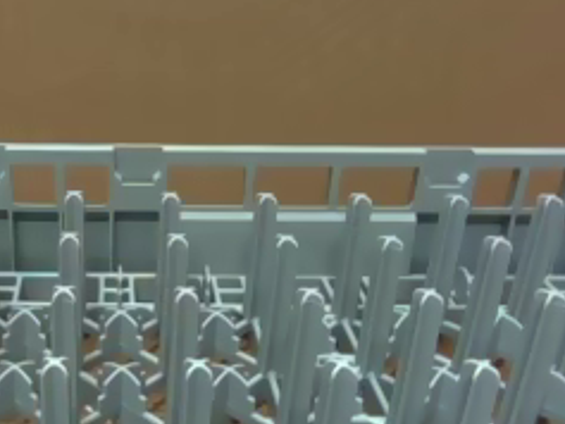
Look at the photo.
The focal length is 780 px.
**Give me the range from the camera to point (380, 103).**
It's about 62.0 cm away.

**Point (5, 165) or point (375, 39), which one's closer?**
Point (5, 165) is in front.

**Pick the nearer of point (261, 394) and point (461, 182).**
Point (261, 394), I think.

